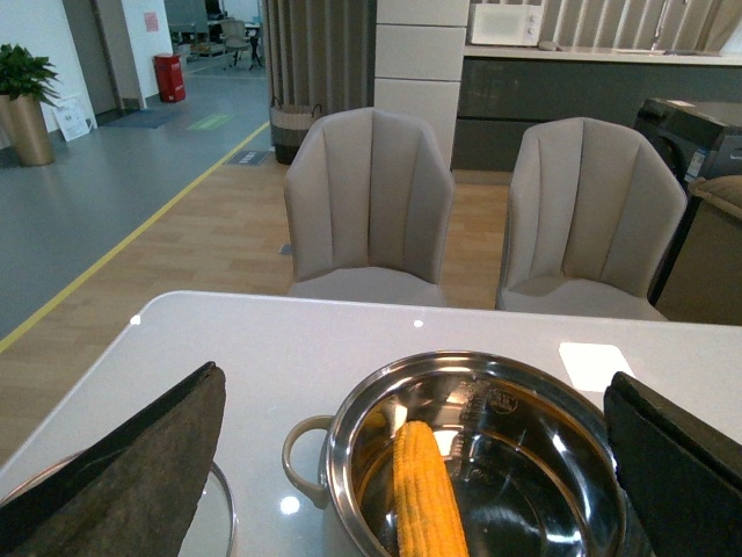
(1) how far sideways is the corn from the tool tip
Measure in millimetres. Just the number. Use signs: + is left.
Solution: -32
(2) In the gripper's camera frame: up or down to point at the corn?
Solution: down
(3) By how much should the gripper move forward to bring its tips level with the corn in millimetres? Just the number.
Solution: 115
